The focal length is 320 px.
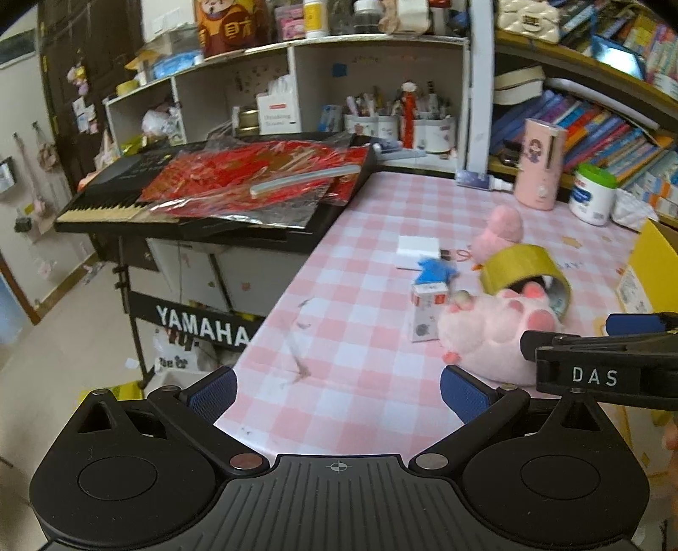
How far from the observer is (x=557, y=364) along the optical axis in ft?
0.405

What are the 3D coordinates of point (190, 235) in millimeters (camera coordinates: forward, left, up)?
(482, 250, 95)

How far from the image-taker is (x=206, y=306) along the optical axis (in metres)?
1.319

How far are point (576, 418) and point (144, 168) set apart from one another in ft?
3.203

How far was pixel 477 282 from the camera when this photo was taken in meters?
0.353

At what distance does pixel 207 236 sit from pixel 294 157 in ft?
0.727

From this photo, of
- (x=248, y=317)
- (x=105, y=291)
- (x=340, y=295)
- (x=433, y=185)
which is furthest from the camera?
(x=105, y=291)

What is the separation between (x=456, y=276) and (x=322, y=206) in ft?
0.763

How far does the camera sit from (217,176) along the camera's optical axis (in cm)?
54.1

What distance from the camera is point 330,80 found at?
78.4 centimetres

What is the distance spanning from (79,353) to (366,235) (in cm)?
172.2

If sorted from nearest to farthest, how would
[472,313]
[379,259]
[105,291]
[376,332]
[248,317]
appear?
1. [472,313]
2. [376,332]
3. [379,259]
4. [248,317]
5. [105,291]

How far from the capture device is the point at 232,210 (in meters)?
0.408

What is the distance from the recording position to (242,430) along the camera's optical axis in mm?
231

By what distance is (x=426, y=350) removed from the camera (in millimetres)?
284

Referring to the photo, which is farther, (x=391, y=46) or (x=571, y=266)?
(x=391, y=46)

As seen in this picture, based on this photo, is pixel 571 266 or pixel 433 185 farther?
pixel 433 185

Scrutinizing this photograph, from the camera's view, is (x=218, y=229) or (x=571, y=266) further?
(x=218, y=229)

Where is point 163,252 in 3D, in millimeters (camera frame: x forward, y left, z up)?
(1186, 750, 167)

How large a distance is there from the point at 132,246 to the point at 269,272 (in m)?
1.277

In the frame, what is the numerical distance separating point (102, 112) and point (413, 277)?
1.790 m

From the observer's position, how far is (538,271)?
0.240 m

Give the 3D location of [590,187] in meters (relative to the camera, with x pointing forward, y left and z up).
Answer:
(0.431, -0.467, 0.197)
